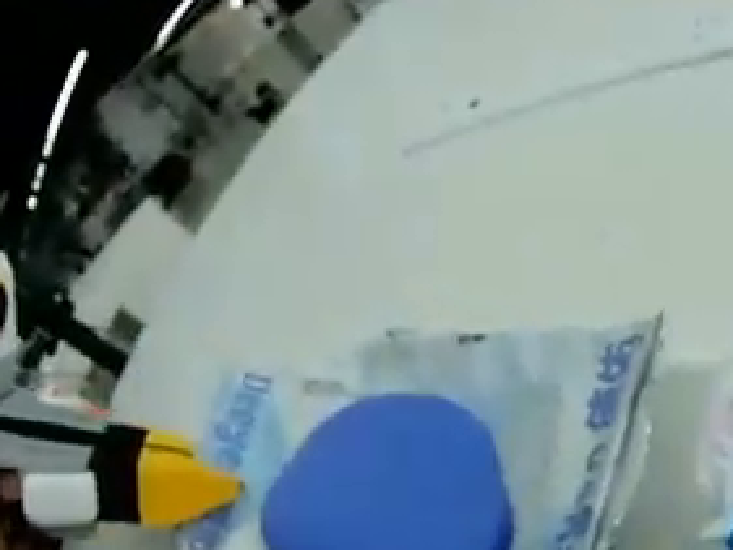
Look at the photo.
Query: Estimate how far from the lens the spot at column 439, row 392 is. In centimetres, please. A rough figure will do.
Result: 18 cm
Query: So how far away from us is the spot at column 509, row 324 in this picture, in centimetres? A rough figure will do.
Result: 20 cm
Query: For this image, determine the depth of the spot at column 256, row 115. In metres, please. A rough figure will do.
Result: 4.61 m
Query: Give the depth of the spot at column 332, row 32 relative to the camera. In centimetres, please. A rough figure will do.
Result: 332 cm
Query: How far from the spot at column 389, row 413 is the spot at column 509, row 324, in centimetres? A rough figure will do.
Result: 6 cm
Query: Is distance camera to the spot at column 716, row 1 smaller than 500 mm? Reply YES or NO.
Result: YES
